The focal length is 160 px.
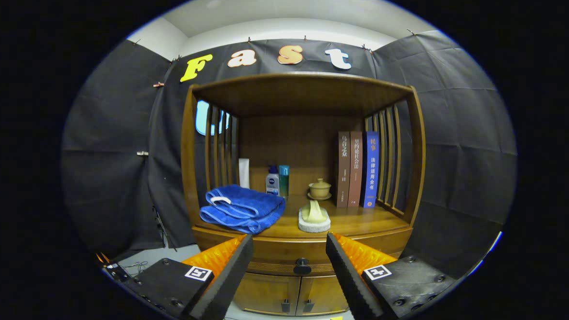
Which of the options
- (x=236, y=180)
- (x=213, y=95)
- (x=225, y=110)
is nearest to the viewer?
(x=213, y=95)

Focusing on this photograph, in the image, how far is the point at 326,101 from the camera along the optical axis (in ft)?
1.379

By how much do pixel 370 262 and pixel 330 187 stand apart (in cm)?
47.5

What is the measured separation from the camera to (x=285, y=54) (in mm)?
966

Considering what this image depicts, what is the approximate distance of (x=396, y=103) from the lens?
0.340 m

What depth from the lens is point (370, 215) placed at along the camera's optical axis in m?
0.364

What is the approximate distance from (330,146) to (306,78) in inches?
14.92

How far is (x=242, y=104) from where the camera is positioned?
0.455 metres

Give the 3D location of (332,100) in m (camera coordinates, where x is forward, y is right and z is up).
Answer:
(0.408, 0.136, 0.198)

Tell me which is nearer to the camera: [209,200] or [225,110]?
[209,200]

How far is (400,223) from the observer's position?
0.277 meters

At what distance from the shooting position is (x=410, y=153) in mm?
719

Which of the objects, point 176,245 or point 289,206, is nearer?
point 289,206

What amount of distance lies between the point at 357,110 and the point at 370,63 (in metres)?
0.996

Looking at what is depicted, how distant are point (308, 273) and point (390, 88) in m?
0.508

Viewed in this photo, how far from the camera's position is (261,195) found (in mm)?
414

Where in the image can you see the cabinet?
(267, 292)

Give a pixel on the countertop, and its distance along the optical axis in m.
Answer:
(364, 224), 0.314 m

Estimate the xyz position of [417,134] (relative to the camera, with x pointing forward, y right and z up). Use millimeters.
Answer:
(260, 300, 73)
